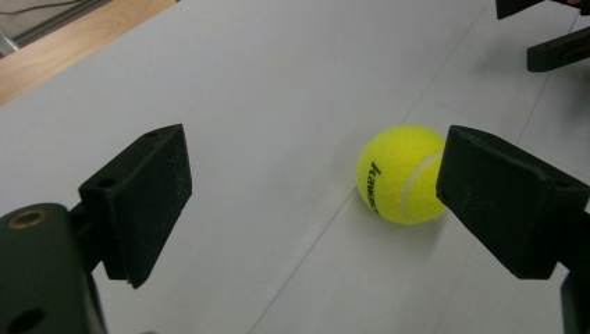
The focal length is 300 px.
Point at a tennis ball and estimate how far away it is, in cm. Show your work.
Position in the image: (400, 159)
Opposite edges: (401, 125), (401, 223)
Span in pixels = 223 - 125 = 98 px
Physical span ~ 6.2 cm
Depth = focal length * physical span / span in pixels = 300 * 6.2 / 98 = 19.0 cm
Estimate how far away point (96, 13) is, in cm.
38.6
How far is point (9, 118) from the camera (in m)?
0.27
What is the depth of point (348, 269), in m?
0.20
